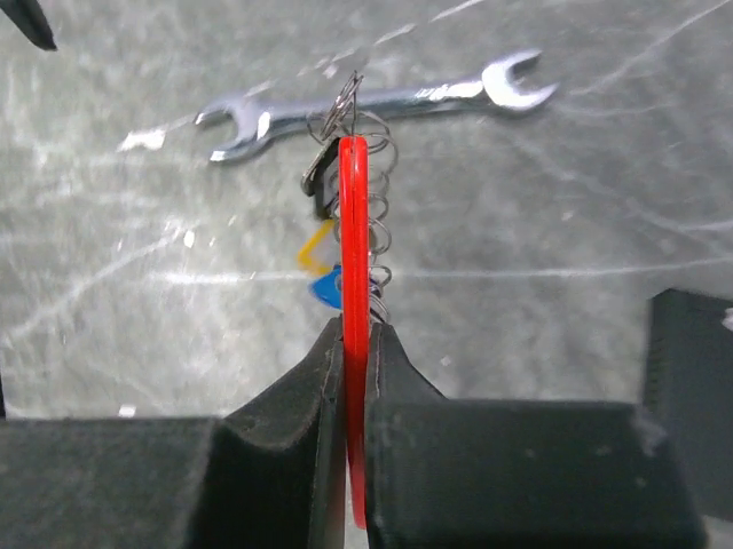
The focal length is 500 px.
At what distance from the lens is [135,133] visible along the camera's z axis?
0.34m

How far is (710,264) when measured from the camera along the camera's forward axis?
0.26 metres

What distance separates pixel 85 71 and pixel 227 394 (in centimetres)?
26.0

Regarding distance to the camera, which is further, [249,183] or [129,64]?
[129,64]

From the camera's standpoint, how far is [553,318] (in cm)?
26.3

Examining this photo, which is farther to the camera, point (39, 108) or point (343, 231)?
point (39, 108)

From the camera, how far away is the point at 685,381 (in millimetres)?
222

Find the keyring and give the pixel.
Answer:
(353, 229)

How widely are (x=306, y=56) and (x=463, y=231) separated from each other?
0.536 ft

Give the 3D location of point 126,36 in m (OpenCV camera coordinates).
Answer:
(-0.175, -0.174, 0.364)

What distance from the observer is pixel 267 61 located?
1.109 feet

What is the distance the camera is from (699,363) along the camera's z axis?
22.3 cm

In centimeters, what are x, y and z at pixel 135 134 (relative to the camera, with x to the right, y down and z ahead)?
(-15.5, -9.5, 33.8)

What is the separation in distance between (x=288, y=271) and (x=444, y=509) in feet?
0.88

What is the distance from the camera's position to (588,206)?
0.28m

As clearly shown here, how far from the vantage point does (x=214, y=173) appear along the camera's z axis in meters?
0.32

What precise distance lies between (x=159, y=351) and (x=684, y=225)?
1.001ft

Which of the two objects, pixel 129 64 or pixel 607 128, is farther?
pixel 129 64
